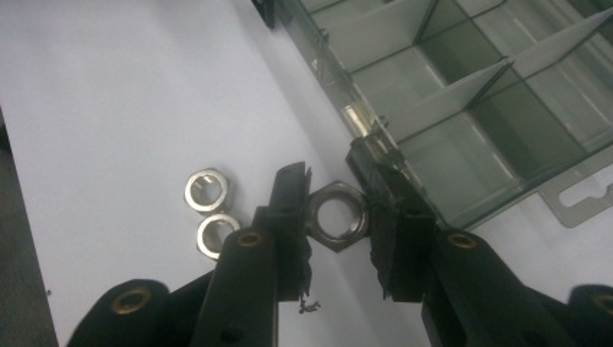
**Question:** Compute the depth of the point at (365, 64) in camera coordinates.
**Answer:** 6.9 inches.

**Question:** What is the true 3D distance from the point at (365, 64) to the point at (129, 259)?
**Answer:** 6.3 inches.

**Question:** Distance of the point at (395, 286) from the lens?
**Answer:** 3.0 inches.

